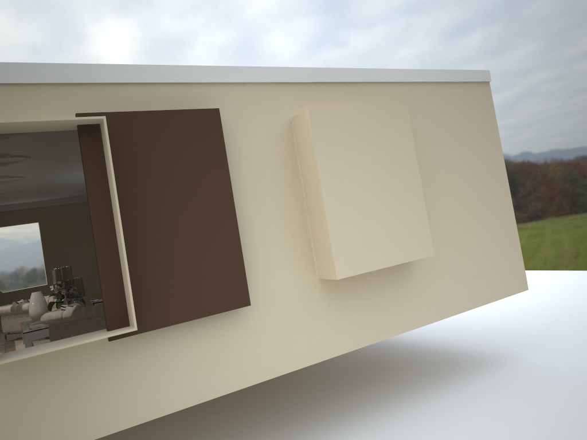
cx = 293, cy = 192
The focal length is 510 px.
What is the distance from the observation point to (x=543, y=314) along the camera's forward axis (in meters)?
7.04

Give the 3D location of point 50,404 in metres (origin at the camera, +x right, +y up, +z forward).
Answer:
(-1.49, -1.29, 3.10)

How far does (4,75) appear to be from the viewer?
126 inches

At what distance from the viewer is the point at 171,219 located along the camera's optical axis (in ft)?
11.5

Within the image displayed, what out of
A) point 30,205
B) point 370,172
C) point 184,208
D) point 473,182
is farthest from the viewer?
point 30,205

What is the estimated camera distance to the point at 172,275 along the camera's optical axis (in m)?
3.44

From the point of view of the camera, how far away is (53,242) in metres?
10.9

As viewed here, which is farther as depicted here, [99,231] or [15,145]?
[15,145]

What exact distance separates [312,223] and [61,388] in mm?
2107

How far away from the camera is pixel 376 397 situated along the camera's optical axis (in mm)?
5043

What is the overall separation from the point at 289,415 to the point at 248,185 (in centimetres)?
247

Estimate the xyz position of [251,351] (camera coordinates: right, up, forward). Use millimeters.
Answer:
(-315, -1186, 3790)

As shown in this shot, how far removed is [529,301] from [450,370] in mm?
3199

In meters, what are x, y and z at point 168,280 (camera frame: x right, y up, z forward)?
(-0.85, -0.59, 3.43)

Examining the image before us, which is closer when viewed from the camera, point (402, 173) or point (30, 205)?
point (402, 173)

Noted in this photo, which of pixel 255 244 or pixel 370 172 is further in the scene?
pixel 370 172

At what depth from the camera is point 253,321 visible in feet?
12.6

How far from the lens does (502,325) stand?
22.5 feet

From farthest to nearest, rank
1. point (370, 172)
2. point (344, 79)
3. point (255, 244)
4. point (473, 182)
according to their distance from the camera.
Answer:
point (473, 182) → point (344, 79) → point (370, 172) → point (255, 244)

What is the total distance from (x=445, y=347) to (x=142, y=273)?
436cm

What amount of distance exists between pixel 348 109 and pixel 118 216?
2031mm

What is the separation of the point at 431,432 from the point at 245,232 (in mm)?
2211

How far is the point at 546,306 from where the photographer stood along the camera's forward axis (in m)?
7.49
